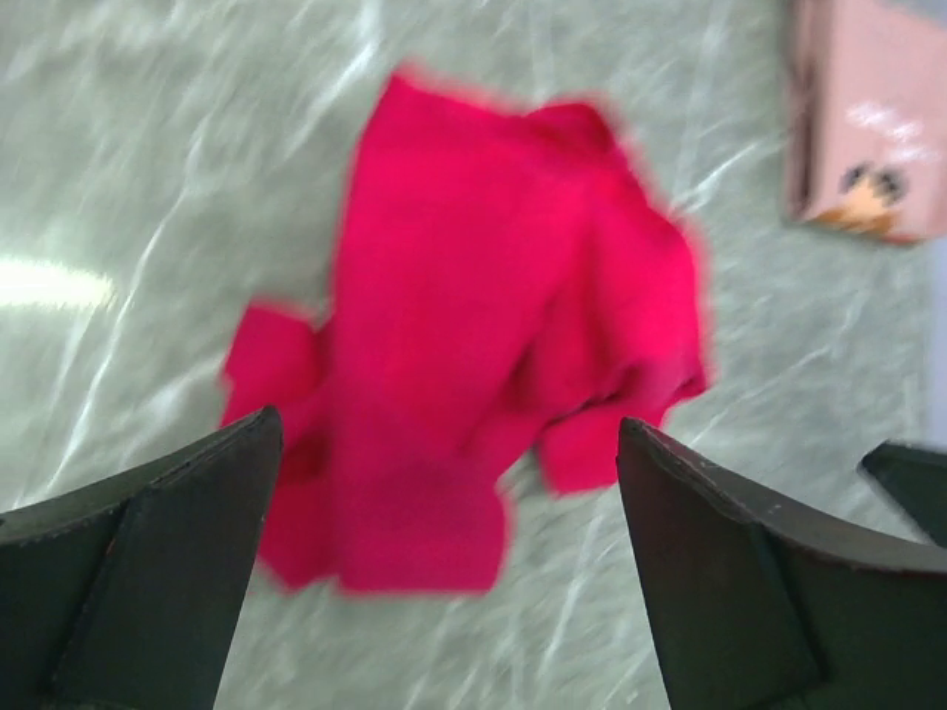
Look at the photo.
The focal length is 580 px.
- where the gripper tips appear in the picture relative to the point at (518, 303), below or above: below
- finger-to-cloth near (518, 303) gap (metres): 0.107
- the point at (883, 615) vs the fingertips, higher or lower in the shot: lower
